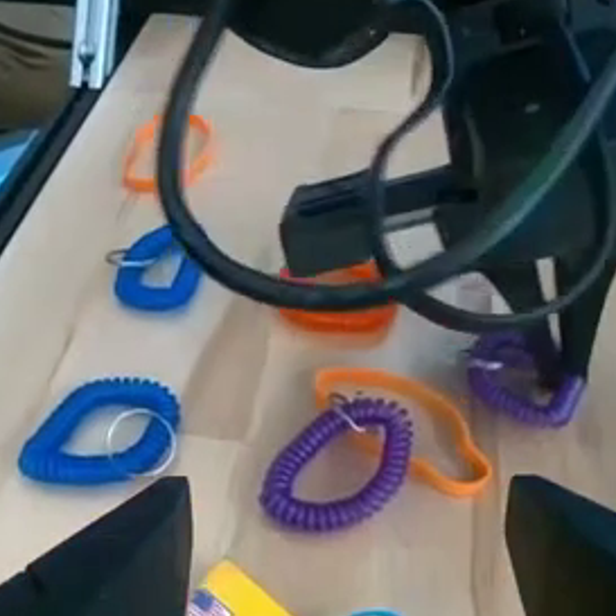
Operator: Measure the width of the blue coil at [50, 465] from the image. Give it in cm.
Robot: About 5.1 centimeters.
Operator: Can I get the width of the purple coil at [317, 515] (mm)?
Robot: I'd say 38 millimeters.
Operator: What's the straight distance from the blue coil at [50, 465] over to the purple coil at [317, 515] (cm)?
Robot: 9.5 centimeters or so.
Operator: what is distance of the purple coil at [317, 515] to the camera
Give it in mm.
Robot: It's 246 millimeters away.
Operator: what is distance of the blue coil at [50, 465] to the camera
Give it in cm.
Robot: The camera is 25.6 centimeters from the blue coil at [50, 465].
